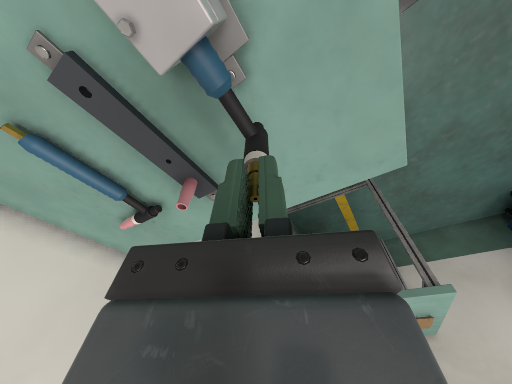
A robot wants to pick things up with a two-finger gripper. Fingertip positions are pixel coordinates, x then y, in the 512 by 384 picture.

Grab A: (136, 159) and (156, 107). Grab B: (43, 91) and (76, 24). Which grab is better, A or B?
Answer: A

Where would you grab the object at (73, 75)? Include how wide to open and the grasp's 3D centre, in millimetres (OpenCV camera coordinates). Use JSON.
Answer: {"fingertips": [[131, 149], [163, 124]], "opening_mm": 64, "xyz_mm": [-135, -67, 224]}

